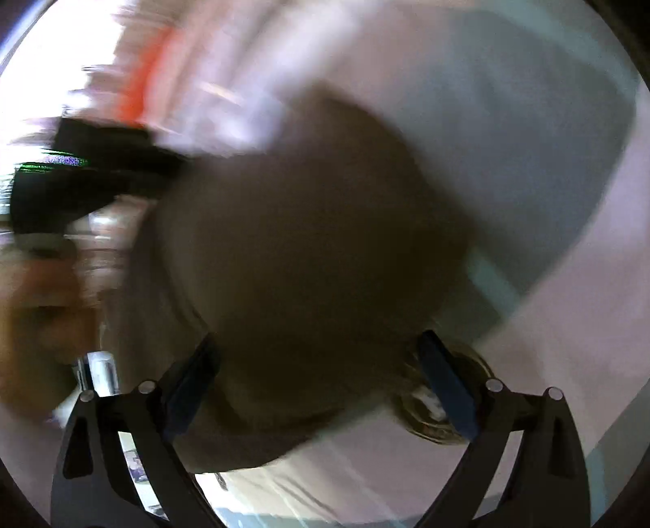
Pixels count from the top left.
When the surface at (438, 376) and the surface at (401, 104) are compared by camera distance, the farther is the surface at (401, 104).
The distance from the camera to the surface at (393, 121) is fourteen centimetres.
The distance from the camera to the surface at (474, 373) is seven centimetres.
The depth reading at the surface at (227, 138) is twenty-nine centimetres.
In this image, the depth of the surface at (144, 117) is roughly seventy-three centimetres.
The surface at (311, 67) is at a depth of nineteen centimetres.
